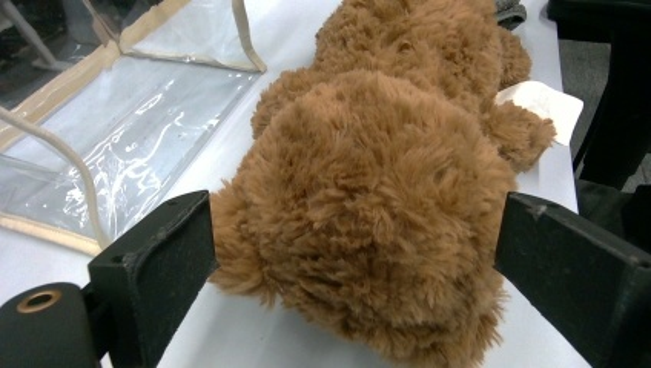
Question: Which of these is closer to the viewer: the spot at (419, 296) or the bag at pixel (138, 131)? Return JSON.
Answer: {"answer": "spot at (419, 296)"}

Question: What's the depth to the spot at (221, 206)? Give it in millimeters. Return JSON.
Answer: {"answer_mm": 148}

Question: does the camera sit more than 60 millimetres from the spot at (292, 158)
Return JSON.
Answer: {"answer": true}

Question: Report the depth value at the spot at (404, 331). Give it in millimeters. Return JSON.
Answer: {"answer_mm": 127}

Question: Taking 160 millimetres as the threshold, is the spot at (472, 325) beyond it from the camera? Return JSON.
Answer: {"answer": false}

